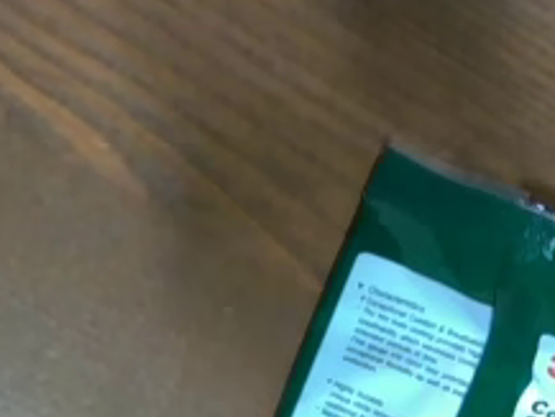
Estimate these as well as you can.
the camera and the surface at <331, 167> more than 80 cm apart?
Nope
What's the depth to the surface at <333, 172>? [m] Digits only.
0.310
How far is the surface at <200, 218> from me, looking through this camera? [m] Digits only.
0.297
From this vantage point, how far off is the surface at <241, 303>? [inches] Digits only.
11.6
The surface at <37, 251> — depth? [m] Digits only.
0.283
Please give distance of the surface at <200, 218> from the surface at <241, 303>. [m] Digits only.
0.033
